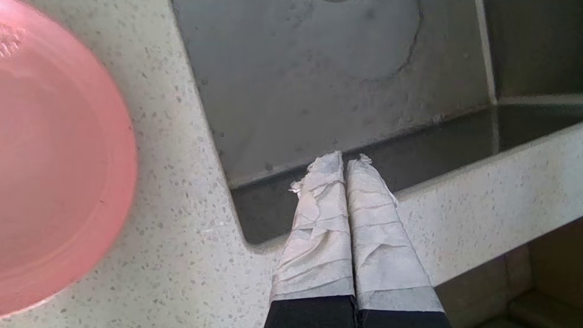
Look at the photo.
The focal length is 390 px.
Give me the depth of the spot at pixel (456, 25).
About 61.5 cm.
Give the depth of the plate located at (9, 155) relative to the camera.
About 25.3 cm.
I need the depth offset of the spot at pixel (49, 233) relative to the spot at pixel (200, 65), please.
About -25.1 cm.
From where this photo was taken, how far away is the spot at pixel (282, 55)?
About 54.1 cm.
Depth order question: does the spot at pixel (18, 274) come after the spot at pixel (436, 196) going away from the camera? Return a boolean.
False
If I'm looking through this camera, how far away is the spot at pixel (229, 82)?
About 52.0 cm.
